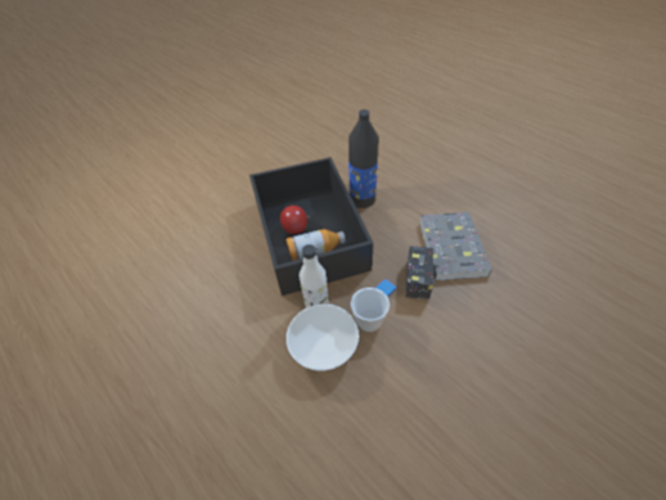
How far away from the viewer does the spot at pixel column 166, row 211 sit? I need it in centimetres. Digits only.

127.9

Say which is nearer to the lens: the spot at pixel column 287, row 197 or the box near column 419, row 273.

box near column 419, row 273

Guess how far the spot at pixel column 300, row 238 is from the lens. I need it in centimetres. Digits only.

108.3

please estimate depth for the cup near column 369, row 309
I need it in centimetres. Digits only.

100.0

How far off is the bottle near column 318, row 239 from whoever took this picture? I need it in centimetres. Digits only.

108.0

